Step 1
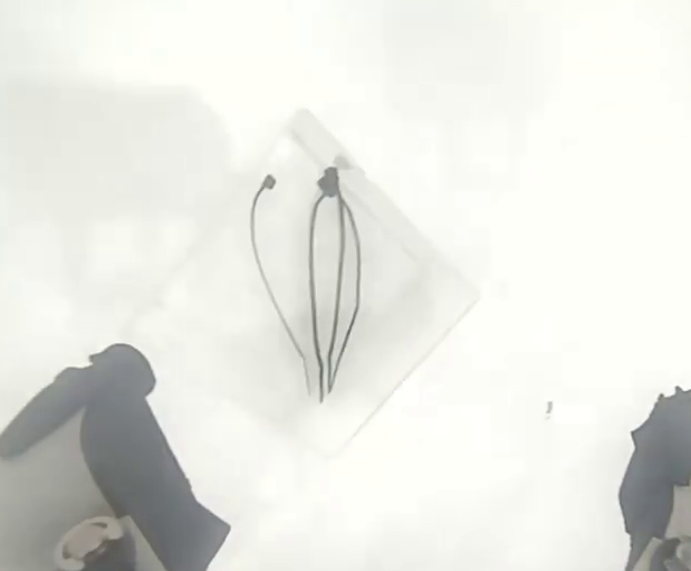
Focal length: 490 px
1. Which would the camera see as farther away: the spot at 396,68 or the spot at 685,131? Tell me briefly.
I think the spot at 685,131.
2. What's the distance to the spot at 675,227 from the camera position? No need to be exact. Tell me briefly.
Estimated at 10 in.
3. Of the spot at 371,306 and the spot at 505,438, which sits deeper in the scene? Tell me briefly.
The spot at 505,438 is further away.
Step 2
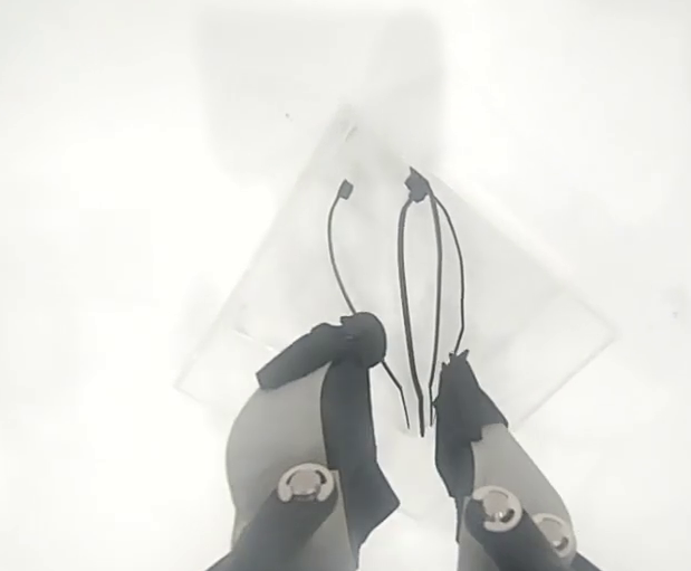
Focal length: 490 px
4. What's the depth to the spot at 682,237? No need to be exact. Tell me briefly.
Estimated at 6 in.
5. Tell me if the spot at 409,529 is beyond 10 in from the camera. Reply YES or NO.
NO
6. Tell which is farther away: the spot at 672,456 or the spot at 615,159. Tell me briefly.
That's the spot at 672,456.
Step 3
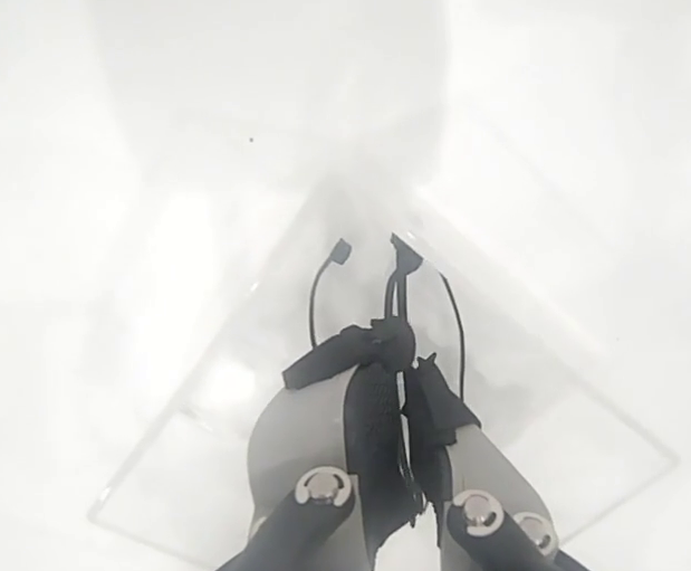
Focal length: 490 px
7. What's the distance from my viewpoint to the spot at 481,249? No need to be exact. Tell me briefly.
That's 5 in.
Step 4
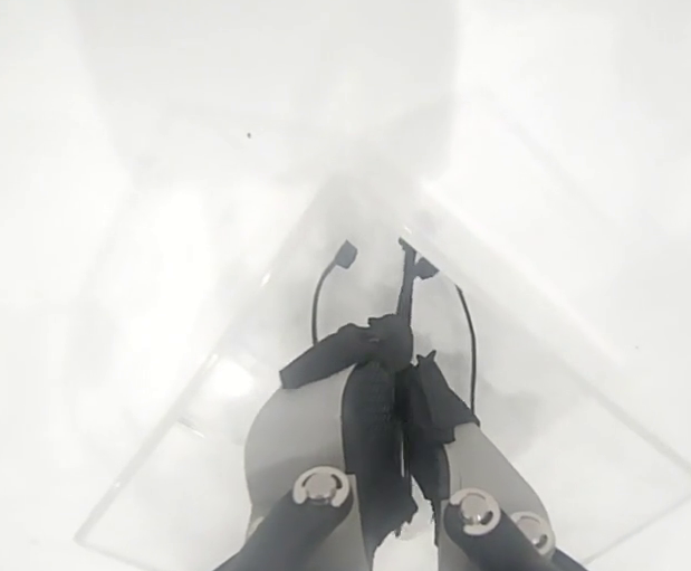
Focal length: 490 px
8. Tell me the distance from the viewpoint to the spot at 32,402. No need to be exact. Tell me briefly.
Somewhere near 6 in.
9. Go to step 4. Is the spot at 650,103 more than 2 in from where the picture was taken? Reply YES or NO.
YES
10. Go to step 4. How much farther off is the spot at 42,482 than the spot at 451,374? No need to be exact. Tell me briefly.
The spot at 42,482 sits 1 in further back.
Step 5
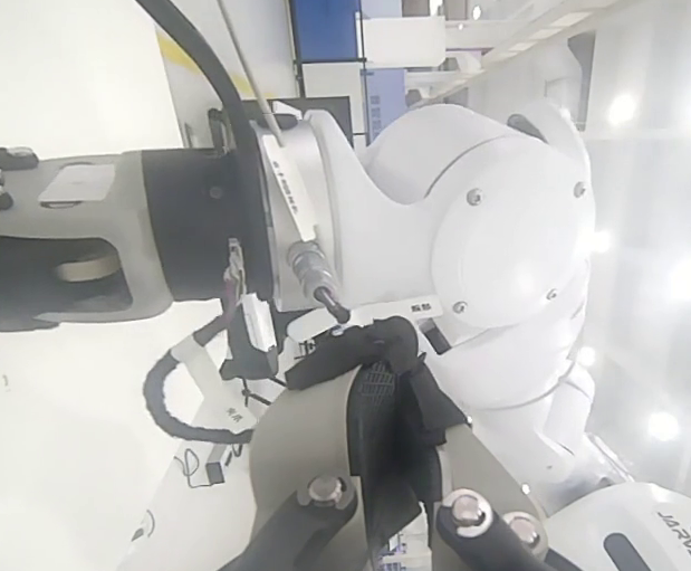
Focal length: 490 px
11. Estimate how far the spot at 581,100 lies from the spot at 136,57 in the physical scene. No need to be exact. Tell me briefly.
244 in
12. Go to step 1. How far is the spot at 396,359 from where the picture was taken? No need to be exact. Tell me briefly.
That's 10 in.
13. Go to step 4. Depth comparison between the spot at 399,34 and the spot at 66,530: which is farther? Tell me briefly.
The more distant is the spot at 66,530.
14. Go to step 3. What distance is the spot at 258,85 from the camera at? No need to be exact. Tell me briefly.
Looks like 5 in.
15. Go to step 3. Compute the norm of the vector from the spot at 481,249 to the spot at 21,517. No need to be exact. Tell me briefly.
Around 7 in, point to point.
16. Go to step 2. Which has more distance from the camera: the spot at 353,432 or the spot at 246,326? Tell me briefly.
The spot at 246,326 is farther.
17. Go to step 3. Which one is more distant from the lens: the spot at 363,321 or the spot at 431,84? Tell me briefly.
That would be the spot at 363,321.
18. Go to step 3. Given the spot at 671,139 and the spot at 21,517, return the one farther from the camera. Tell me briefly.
The more distant is the spot at 21,517.
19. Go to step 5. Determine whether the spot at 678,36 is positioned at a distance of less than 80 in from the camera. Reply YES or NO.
NO
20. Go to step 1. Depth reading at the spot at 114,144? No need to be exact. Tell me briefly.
Somewhere near 8 in.
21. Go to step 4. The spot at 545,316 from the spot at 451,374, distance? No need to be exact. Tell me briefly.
~1 in
